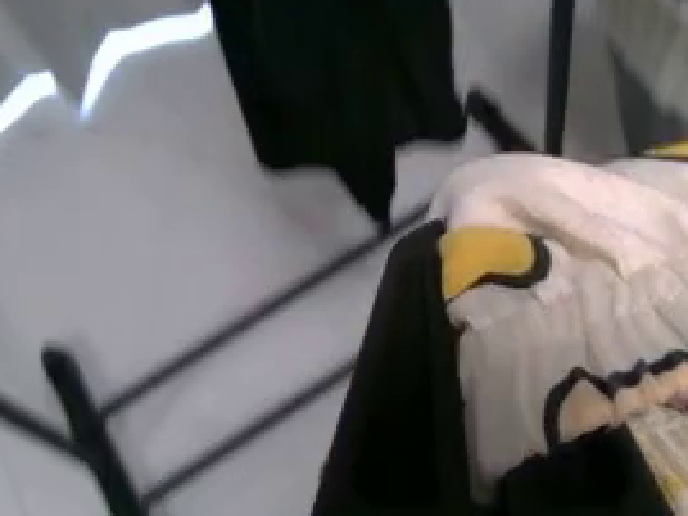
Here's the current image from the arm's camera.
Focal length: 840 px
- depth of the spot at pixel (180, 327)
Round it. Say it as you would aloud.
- one hundred seventeen centimetres
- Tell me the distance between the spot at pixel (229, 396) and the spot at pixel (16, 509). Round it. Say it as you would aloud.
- thirty-one centimetres
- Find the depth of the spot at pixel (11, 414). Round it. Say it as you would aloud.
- eighty-seven centimetres
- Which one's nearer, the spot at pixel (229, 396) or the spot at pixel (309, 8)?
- the spot at pixel (309, 8)
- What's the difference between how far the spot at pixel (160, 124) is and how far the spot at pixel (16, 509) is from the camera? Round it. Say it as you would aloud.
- twenty-four centimetres
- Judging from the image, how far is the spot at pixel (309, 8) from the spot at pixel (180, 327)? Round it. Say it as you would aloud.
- sixty-seven centimetres
